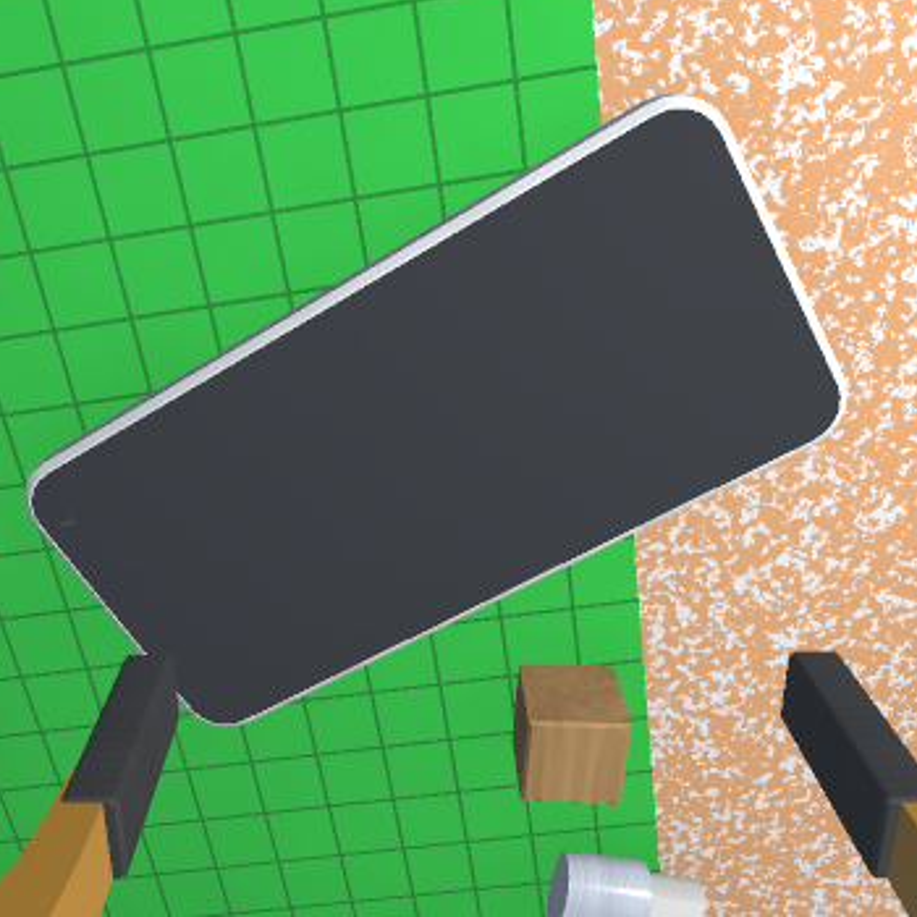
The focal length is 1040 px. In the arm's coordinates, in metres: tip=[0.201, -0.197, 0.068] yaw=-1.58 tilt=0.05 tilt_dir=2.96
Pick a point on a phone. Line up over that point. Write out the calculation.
Phone: pixel (451, 420)
Going straight down, the gripper lands at: (456, 474)
Gap right in the picture: about -0.001 m
Gap up in the picture: about 0.012 m
Picture right, in the arm's axes = (cos(yaw), sin(yaw)) = (cos(-1.58), sin(-1.58)) = (-0.009, -1.000)
Picture up, in the arm's axes = (-sin(yaw), cos(yaw)) = (1.000, -0.009)
Move = gap right * picture right + gap up * picture up = -0.001 * (-0.009, -1.000) + 0.012 * (1.000, -0.009) = (0.012, 0.001) m
New position = tip + move = (0.201, -0.197) + (0.012, 0.001) = (0.213, -0.196) m
Distance to move = sqrt(0.012^2 + 0.001^2) = 0.012 m
Already lined up (within 0.02 m)? 0.012 < 0.02, so yes
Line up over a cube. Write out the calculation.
Cube: pixel (569, 734)
Going straight down, the gripper lands at: (456, 474)
Gap right in the picture: about 0.024 m
Gap up in the picture: about -0.055 m
Picture right, in the arm's axes = (cos(yaw), sin(yaw)) = (cos(-1.58), sin(-1.58)) = (-0.009, -1.000)
Picture up, in the arm's axes = (-sin(yaw), cos(yaw)) = (1.000, -0.009)
Move = gap right * picture right + gap up * picture up = 0.024 * (-0.009, -1.000) + (-0.055) * (1.000, -0.009) = (-0.055, -0.024) m
New position = tip + move = (0.201, -0.197) + (-0.055, -0.024) = (0.146, -0.221) m
Distance to move = sqrt((-0.055)^2 + (-0.024)^2) = 0.060 m
Already lined up (within 0.02 m)? 0.060 >= 0.02, so no
